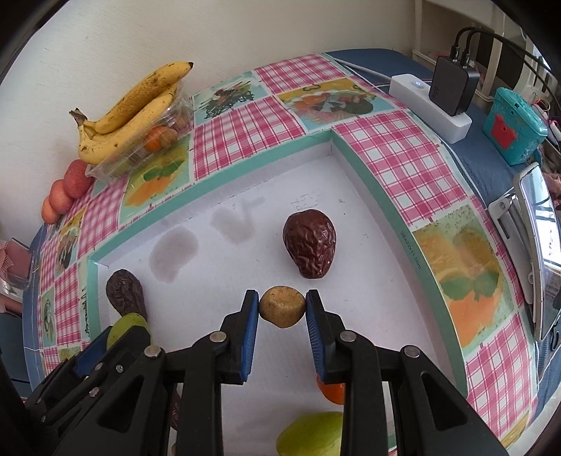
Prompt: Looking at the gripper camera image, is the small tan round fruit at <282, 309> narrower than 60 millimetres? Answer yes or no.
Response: yes

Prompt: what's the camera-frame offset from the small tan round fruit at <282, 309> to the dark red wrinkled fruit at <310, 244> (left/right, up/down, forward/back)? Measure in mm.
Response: right by 17 millimetres, up by 34 millimetres and forward by 17 millimetres

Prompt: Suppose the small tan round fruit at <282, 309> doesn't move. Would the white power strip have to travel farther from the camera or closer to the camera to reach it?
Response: closer

